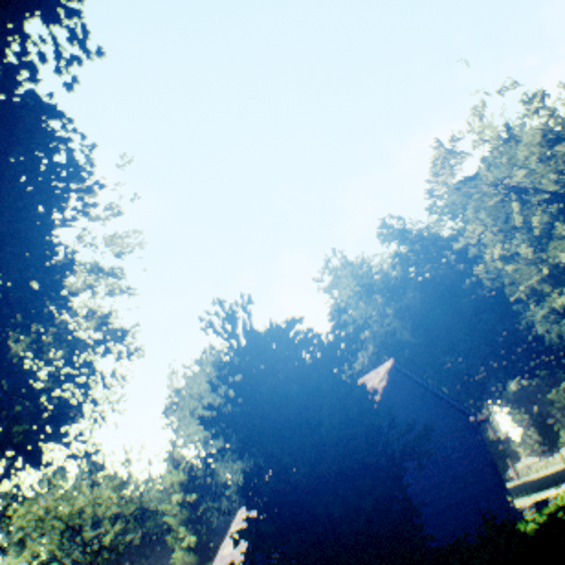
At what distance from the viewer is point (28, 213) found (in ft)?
54.3

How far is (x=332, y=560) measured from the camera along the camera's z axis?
35.3 feet

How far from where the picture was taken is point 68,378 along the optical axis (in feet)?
120

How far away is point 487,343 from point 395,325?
12.1 meters

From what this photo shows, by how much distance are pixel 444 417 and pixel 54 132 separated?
29.6m

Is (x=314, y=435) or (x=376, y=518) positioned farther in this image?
(x=314, y=435)

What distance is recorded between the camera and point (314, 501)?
11.8m

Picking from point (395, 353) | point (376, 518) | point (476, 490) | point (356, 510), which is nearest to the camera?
point (376, 518)

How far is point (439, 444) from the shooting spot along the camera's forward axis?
36.8 meters

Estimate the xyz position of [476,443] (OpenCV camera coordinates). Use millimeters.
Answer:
(12019, 9634, 38612)

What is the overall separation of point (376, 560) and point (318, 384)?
3.03 meters

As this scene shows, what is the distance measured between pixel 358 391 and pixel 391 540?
8.11 feet

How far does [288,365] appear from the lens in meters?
12.2

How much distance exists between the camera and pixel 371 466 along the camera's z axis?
11553 mm

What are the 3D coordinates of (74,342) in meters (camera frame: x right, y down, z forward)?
(-10.45, 2.79, 30.39)

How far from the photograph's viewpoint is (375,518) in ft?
35.0

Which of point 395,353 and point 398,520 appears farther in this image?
point 395,353

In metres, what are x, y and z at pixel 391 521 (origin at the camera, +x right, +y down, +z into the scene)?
(1.75, 3.73, 10.18)

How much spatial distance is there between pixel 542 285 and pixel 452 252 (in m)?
13.7

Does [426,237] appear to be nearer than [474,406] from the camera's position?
No

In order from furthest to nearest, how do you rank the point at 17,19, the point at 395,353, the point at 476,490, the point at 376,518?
the point at 395,353
the point at 476,490
the point at 376,518
the point at 17,19

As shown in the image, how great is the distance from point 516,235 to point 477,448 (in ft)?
111

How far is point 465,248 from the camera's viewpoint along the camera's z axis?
76.7 metres
